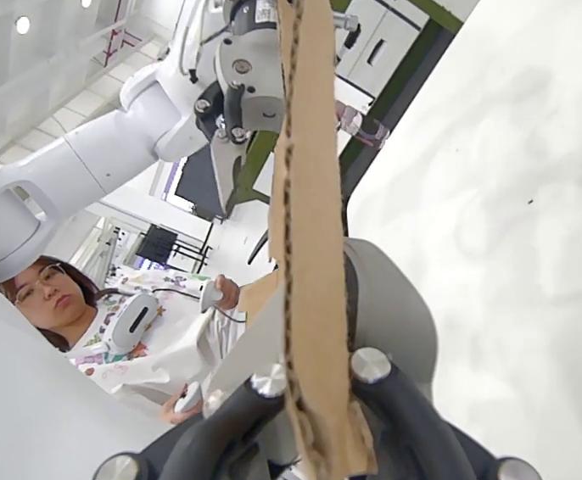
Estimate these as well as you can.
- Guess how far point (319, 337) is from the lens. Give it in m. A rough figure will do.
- 0.08 m
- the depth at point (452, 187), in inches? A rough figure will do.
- 18 in
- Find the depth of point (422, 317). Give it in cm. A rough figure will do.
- 10 cm
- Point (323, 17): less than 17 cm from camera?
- yes
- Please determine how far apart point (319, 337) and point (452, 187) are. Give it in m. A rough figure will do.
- 0.43 m
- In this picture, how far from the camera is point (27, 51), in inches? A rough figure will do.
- 214 in
